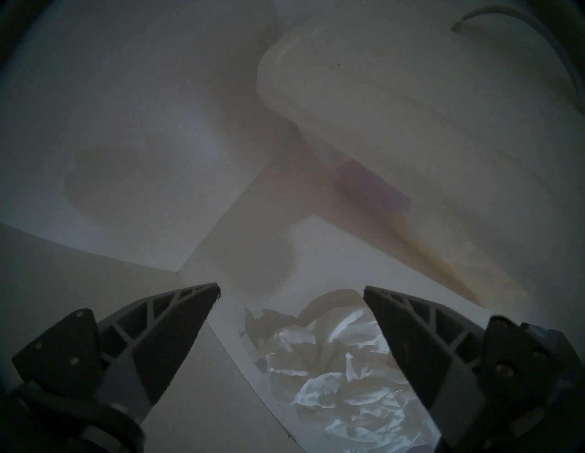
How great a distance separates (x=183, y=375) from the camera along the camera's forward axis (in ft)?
0.922

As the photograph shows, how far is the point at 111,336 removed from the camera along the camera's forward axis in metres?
0.061

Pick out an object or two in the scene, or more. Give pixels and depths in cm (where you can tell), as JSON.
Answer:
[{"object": "clothing", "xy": [342, 373], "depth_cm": 26.2}, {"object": "lid", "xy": [411, 95]}]

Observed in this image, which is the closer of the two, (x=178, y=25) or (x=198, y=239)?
(x=178, y=25)

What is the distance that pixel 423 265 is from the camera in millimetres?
308

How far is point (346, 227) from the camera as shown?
37.3cm

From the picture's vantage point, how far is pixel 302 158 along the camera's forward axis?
0.454 m

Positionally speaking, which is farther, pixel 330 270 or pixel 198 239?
pixel 198 239

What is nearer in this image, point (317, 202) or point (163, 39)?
point (163, 39)

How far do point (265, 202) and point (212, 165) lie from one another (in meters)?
0.126

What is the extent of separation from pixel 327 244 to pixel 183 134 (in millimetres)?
290

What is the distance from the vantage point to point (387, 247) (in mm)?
336

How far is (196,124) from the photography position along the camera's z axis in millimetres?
330

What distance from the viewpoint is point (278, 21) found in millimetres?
308

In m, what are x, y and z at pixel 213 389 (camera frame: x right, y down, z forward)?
(-0.114, 0.242, 0.296)

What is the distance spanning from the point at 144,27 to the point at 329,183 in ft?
1.179

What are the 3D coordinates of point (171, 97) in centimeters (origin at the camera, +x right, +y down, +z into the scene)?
(-16.6, -17.7, 28.2)

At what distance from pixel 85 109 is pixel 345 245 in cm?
40.8
